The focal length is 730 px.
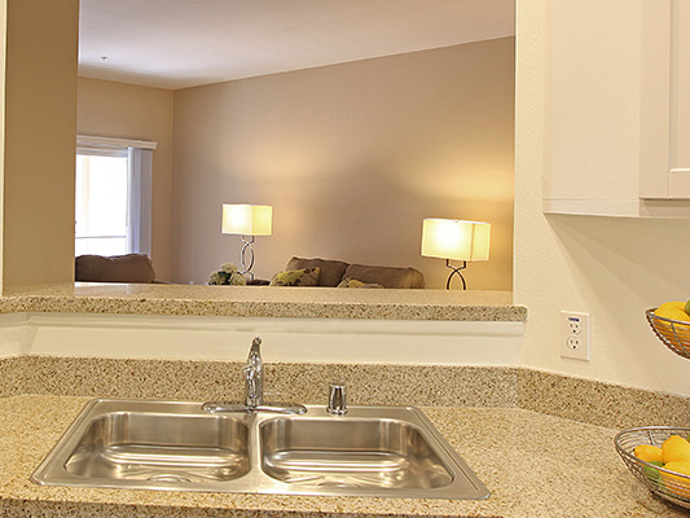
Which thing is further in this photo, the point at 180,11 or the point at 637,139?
the point at 180,11

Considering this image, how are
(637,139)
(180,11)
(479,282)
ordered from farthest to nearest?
1. (479,282)
2. (180,11)
3. (637,139)

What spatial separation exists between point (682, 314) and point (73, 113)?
2081 mm

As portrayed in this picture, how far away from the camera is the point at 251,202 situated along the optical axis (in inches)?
273

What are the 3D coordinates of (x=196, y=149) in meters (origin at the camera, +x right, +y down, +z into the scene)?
(-1.53, -1.12, 7.32)

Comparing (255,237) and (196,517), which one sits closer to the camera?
(196,517)

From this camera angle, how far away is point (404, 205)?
5.94 m

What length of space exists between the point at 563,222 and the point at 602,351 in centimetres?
29

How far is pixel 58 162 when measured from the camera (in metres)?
2.57

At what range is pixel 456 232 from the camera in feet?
16.6

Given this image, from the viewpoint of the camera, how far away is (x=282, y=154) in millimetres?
6662

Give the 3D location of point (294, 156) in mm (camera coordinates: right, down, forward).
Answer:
(-475, -933, 6585)

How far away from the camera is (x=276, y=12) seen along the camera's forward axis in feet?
14.5

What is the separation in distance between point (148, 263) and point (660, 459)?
5454 mm

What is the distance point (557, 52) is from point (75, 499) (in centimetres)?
130

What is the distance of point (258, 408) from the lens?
169cm

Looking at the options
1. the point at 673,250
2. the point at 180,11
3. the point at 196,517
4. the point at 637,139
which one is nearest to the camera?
the point at 196,517

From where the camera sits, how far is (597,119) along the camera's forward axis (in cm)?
152

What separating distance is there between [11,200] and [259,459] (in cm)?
150

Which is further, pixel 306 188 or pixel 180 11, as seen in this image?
pixel 306 188

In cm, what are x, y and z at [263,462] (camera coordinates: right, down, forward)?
(-18, 43, 159)

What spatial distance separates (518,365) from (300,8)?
3.12 m

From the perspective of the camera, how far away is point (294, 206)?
6.64 m
